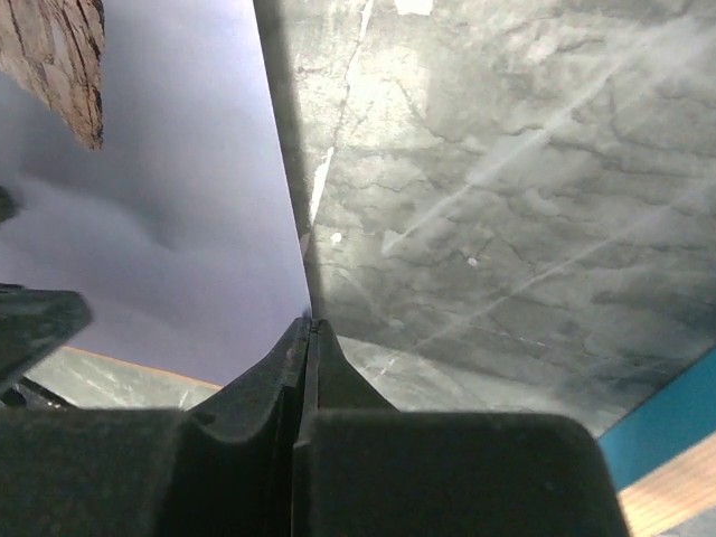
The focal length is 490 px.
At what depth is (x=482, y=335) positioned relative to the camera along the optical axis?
0.441ft

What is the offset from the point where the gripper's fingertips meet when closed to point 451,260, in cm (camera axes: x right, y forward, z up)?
(3.8, -2.4, 2.0)

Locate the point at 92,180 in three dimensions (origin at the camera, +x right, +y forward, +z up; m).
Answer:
(-0.085, 0.149, 0.028)

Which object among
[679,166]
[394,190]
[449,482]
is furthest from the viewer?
[394,190]

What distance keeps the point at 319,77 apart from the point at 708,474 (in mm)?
121

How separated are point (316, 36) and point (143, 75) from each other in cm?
4.8

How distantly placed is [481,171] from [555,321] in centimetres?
4.4

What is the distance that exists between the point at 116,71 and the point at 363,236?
7.7cm

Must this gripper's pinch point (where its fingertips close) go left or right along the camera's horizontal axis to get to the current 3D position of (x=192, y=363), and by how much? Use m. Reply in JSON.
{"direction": "left", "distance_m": 0.051}

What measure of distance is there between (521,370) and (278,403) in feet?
0.266

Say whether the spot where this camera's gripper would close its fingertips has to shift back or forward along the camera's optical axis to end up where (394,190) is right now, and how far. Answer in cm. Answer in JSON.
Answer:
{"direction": "back", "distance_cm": 3.0}

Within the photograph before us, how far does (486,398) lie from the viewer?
14.8 cm

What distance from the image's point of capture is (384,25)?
0.320ft

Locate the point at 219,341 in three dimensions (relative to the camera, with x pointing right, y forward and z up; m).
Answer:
(-0.051, 0.176, -0.027)

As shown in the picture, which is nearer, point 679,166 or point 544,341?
point 679,166

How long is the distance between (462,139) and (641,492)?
0.093 metres

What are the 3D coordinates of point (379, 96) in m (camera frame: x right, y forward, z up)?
(0.005, 0.106, 0.038)

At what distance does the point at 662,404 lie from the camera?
0.120 m

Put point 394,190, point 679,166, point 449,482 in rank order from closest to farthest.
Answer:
point 449,482 → point 679,166 → point 394,190

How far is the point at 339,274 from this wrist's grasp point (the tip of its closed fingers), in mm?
21

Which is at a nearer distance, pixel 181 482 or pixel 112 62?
pixel 181 482

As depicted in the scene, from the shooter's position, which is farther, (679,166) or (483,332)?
(483,332)

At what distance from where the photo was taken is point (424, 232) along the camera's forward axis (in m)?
0.122

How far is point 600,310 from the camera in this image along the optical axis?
0.386 ft

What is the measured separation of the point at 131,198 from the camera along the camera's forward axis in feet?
0.483

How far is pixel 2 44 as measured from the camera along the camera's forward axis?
130mm

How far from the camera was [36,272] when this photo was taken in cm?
19.3
